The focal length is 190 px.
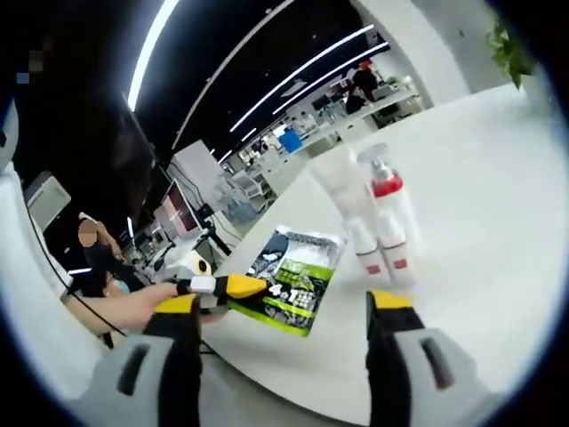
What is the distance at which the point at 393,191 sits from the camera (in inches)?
6.89

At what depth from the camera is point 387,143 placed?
2.149 ft

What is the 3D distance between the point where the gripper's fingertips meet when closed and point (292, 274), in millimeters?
99

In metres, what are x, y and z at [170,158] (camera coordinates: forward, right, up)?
(4.154, -2.985, 1.420)

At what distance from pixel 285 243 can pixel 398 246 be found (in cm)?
15.5

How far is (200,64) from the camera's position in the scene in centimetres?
190.2

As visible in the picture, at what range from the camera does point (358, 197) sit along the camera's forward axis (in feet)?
0.698

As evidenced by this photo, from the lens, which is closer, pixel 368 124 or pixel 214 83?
pixel 368 124

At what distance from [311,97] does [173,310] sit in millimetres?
5784

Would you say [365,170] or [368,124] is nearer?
[365,170]

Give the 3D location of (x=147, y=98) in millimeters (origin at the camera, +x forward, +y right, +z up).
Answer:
(1800, -1995, 1677)

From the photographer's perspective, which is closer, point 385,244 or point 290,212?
point 385,244

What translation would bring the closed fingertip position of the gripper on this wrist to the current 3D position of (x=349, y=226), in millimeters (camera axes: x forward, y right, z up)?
(61, 60, 40)

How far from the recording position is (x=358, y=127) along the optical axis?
6.604 feet

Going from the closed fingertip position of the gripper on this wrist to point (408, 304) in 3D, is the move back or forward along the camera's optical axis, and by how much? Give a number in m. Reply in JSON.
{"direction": "back", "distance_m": 0.054}

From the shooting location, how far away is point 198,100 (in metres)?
2.787

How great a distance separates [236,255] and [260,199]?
10.527ft

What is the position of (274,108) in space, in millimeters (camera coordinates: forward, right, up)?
(5165, -268, 3247)

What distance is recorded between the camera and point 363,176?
201mm

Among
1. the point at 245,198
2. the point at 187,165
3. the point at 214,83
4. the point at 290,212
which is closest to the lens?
the point at 290,212

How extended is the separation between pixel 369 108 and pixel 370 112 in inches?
21.27

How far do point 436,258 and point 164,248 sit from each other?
5.657 feet

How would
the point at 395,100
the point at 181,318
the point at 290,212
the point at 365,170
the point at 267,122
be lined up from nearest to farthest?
the point at 181,318
the point at 365,170
the point at 290,212
the point at 395,100
the point at 267,122

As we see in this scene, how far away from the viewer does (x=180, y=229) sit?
2.710 feet

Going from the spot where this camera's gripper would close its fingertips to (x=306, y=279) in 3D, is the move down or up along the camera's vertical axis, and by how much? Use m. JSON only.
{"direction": "down", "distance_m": 0.026}

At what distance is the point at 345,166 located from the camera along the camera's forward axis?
0.203 m

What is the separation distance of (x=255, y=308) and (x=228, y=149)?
5.842m
